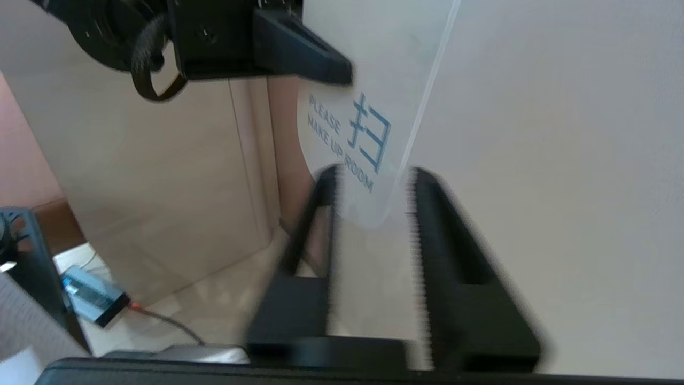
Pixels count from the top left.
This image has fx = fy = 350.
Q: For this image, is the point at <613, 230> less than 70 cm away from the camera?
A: Yes
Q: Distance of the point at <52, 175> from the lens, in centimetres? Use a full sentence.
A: The range from the camera to the point at <52, 175> is 73.2 cm.
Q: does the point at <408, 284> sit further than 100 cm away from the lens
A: No
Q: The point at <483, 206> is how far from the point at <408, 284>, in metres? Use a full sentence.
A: The point at <408, 284> and the point at <483, 206> sit about 0.248 m from each other.
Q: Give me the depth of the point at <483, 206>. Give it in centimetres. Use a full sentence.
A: The camera is separated from the point at <483, 206> by 38.8 cm.
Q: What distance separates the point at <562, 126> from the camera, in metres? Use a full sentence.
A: The distance from the camera to the point at <562, 126> is 0.286 m.
